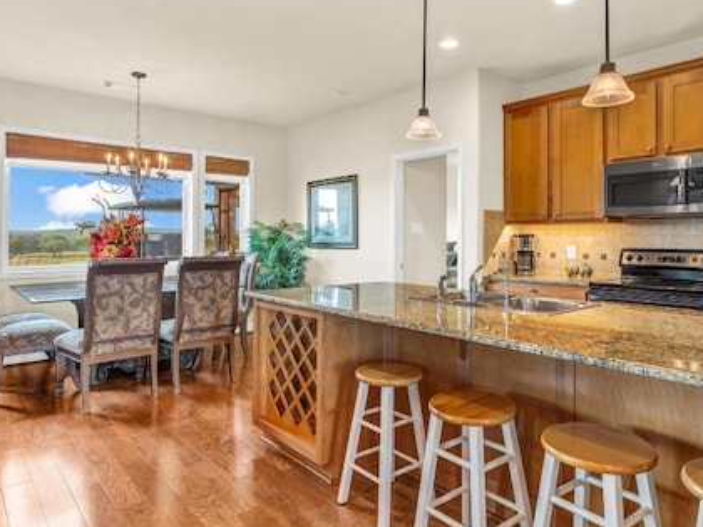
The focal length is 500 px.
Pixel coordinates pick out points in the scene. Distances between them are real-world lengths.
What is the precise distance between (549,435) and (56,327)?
364 centimetres

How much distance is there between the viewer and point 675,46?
3479 millimetres

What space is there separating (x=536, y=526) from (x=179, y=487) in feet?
5.49

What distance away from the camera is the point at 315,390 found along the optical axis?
249 centimetres

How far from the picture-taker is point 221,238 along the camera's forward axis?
240 inches

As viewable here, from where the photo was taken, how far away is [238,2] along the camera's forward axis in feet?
9.75

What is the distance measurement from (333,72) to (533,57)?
1.64 meters

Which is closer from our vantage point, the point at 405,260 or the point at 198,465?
the point at 198,465

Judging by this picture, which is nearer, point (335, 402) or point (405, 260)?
point (335, 402)

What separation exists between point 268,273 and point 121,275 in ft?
7.34

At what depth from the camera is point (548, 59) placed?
3.84 meters

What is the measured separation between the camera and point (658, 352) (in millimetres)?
1378

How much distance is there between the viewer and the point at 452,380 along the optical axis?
91.3 inches

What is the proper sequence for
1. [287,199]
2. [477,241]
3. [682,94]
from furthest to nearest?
[287,199], [477,241], [682,94]

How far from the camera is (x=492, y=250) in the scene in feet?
14.2

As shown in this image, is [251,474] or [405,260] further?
[405,260]

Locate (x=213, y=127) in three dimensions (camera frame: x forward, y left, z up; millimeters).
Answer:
(5776, 1585, 1571)

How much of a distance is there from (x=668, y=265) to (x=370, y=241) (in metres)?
2.67

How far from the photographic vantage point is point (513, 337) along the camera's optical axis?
1.57m

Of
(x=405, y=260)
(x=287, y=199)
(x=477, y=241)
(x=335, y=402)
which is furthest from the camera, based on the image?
(x=287, y=199)

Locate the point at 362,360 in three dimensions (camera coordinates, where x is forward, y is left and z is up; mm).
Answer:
(2552, -57, -477)

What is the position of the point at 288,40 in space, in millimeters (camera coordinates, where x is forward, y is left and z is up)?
(3574, 453, 1617)

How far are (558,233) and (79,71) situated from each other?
4.30 m
